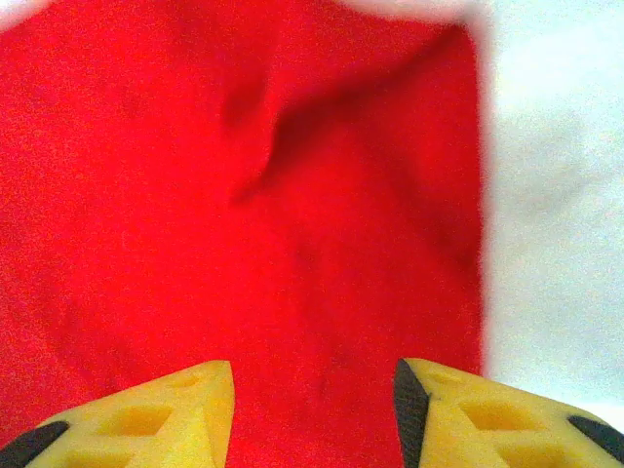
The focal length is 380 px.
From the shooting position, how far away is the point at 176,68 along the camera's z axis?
0.536 ft

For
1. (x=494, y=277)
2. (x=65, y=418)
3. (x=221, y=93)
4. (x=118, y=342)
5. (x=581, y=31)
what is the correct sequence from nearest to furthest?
(x=65, y=418)
(x=581, y=31)
(x=494, y=277)
(x=221, y=93)
(x=118, y=342)

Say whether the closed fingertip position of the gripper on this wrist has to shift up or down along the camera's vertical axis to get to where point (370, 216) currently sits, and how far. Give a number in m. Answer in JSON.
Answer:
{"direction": "up", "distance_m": 0.042}

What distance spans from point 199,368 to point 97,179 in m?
0.156

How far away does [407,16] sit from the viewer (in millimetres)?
122

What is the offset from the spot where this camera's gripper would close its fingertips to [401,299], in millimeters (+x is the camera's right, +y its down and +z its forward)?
(33, -11, 48)

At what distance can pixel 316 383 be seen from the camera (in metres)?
0.162

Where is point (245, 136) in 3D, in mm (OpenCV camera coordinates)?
(-25, -41, 156)

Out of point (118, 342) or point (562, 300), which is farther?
point (118, 342)

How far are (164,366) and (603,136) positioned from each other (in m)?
0.217

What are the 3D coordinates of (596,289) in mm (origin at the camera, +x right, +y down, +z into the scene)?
(86, 16, 112)

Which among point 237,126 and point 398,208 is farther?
point 237,126

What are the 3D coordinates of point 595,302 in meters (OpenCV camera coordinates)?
(0.086, 0.020, 0.113)

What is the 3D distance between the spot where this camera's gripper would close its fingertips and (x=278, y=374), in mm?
82

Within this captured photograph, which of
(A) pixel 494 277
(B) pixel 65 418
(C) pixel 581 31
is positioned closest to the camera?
(B) pixel 65 418

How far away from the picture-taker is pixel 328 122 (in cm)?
14.1

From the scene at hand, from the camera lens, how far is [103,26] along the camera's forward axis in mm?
180

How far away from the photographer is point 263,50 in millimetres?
144

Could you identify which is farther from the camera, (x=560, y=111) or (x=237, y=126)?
(x=237, y=126)

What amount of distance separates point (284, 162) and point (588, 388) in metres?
0.128

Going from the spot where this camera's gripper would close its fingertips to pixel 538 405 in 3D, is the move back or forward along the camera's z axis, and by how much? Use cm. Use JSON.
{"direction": "back", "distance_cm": 2.7}

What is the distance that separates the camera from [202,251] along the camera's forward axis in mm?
182

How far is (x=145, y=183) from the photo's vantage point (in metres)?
0.186

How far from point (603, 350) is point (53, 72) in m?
0.269

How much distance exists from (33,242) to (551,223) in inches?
11.17

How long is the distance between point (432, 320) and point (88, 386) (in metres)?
0.227

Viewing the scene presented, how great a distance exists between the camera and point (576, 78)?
105 mm
